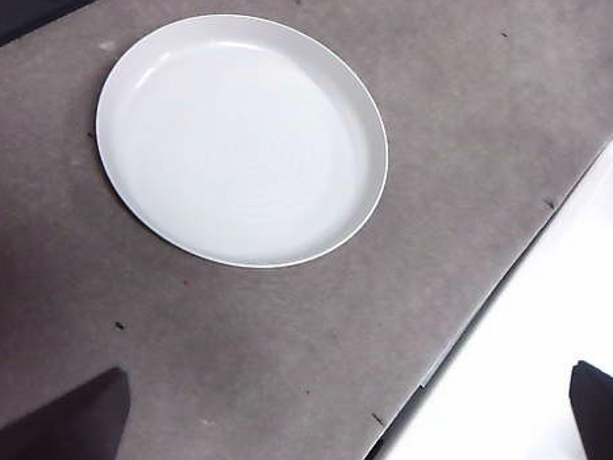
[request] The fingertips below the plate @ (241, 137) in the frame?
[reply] yes
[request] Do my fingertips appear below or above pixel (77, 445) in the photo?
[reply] above
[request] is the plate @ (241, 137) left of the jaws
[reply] yes
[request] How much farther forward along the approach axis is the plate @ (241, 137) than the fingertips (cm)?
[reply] 29.4 centimetres
